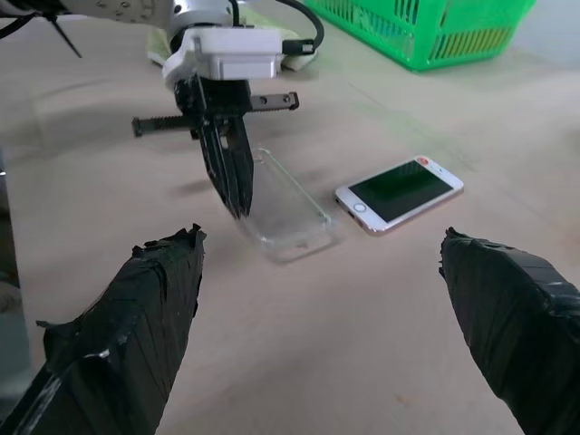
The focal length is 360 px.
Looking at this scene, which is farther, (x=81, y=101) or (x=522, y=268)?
(x=81, y=101)

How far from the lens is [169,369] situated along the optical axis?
0.244 ft

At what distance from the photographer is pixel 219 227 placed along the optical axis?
0.257 meters

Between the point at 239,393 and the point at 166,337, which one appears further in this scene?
the point at 239,393

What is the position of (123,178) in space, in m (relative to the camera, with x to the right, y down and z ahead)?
(-0.133, -0.032, 0.293)

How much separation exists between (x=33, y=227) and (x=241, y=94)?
177mm

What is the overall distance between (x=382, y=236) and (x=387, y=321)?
72 millimetres

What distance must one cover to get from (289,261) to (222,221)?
0.191 ft

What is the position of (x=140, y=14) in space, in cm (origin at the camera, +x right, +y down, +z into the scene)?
(-11.3, -15.9, 27.6)

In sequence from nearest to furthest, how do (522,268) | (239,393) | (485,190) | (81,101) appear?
1. (522,268)
2. (239,393)
3. (485,190)
4. (81,101)

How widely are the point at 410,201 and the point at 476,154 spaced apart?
0.390 feet

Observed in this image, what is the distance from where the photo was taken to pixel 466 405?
18.0 centimetres

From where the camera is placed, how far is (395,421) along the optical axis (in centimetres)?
17.6

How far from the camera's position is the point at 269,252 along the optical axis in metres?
0.247

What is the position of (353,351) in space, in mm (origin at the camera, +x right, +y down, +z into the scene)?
(38, 75, 201)

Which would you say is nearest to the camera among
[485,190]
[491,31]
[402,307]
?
[402,307]

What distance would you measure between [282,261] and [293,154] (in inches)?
4.81

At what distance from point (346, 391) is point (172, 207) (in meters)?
0.174

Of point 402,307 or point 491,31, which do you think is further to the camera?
point 491,31

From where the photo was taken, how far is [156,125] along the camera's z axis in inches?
10.17

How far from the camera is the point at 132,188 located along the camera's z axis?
0.285 m

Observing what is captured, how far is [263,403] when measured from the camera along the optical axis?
0.589 feet

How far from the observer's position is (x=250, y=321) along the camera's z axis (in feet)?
0.696
